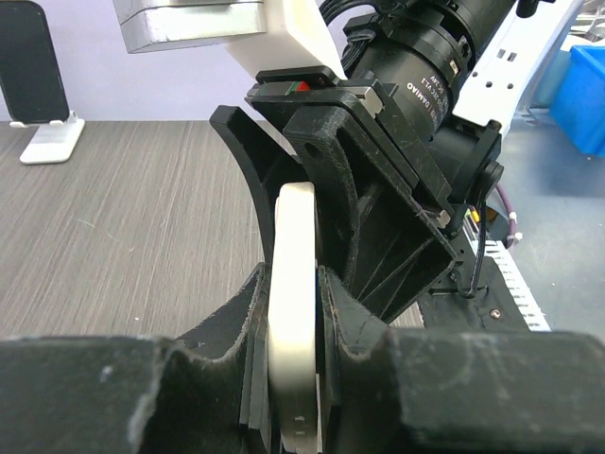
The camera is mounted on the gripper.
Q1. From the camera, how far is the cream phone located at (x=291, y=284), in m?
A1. ~0.098 metres

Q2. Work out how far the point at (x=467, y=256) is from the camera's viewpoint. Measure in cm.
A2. ~42.5 centimetres

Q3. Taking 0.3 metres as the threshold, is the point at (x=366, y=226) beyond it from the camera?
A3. nope

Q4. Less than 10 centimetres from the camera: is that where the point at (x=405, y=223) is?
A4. nope

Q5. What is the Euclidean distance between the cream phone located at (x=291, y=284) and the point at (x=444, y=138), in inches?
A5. ~12.3 inches

